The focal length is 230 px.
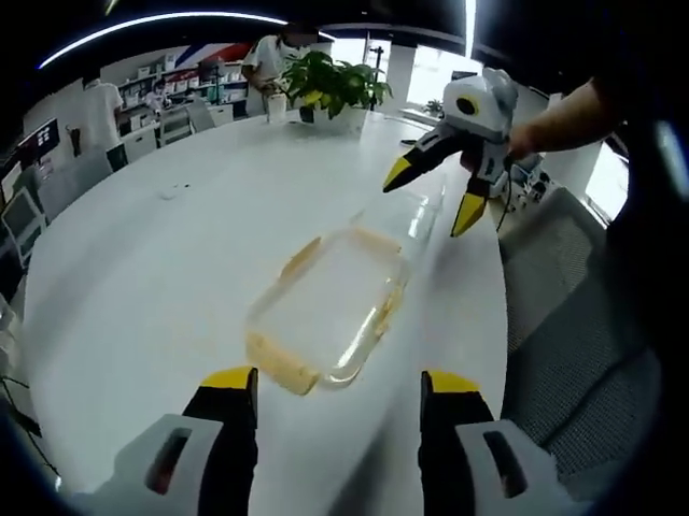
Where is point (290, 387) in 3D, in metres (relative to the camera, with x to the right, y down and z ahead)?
(-0.040, 0.095, 0.158)

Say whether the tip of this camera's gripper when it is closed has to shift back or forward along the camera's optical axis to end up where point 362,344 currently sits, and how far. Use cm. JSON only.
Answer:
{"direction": "forward", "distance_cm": 6.8}

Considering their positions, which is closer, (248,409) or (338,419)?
(248,409)

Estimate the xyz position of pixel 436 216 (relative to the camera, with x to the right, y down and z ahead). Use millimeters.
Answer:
(168, -87, 371)

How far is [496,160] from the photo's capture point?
0.18 meters

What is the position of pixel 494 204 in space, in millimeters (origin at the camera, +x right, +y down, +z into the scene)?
(2092, -836, 2512)

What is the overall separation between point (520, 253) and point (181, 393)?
50.4 centimetres

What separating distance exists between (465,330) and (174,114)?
322.2cm

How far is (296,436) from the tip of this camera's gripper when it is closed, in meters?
0.08

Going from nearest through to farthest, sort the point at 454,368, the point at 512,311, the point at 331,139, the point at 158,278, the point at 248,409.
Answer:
1. the point at 248,409
2. the point at 454,368
3. the point at 158,278
4. the point at 512,311
5. the point at 331,139

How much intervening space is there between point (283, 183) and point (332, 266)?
0.752ft

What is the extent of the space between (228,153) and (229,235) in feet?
1.34

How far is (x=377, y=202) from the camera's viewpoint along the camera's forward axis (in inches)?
14.73

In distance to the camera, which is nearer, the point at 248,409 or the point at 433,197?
the point at 248,409

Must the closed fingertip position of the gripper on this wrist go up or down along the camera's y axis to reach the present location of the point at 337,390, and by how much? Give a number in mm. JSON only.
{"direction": "down", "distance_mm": 48}

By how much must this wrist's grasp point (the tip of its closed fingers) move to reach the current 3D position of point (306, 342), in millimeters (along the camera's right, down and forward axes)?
(-27, 15, 64)

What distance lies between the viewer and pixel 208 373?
6.02 inches

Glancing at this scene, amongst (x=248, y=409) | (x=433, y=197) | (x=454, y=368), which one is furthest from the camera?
(x=433, y=197)

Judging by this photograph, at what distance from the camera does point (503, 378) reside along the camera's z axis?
0.556ft

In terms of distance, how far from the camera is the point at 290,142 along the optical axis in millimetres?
611

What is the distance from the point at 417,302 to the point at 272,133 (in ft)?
2.50

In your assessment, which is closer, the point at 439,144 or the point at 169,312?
the point at 169,312

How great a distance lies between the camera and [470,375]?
0.17 metres

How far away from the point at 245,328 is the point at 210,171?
0.43 m

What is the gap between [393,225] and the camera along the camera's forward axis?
33.1 centimetres

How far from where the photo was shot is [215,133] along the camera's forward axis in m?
0.74

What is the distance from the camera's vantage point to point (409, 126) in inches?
47.04
